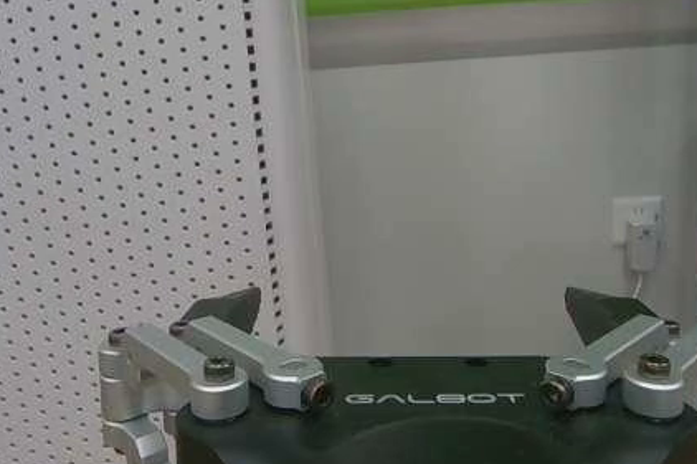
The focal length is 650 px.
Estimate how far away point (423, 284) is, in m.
1.135
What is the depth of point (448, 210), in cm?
110.5
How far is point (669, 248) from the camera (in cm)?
112.7
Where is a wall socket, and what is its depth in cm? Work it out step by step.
Location: (630, 208)
Endpoints: (613, 221), (661, 221)
Span in the image = 661 - 613 = 48 px
Physical span ≈ 8.0 cm
Depth = focal length × physical span / span in the image = 650 × 8.0 / 48 = 108.3 cm
